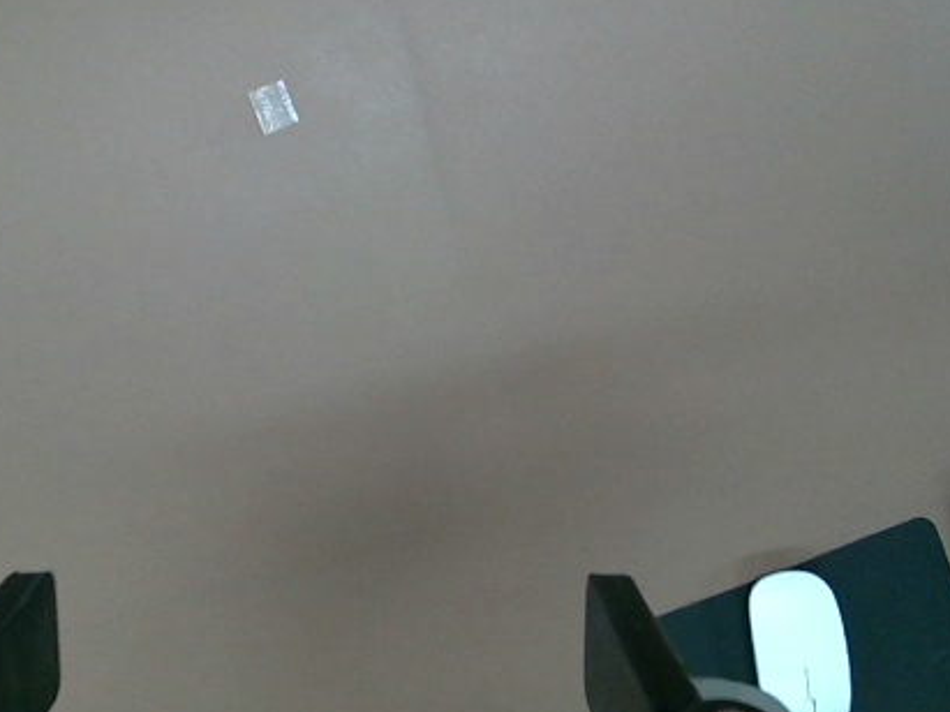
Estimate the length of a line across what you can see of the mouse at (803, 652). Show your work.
Actual span: about 5.7 cm
Edges: (757, 659), (846, 647)
Span in pixels = sqrt((846 - 757)^2 + (659 - 647)^2) = 90 px
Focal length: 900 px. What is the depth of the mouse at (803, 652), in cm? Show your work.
Depth = focal length * actual span / span in pixels = 900 * 5.7 / 90 = 57.0 cm
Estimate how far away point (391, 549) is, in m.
0.596
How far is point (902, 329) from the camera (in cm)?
57.6
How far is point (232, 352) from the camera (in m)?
0.592
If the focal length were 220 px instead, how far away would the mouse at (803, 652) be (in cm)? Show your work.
Depth = focal length * actual span / span in pixels = 220 * 5.7 / 90 = 13.9 cm
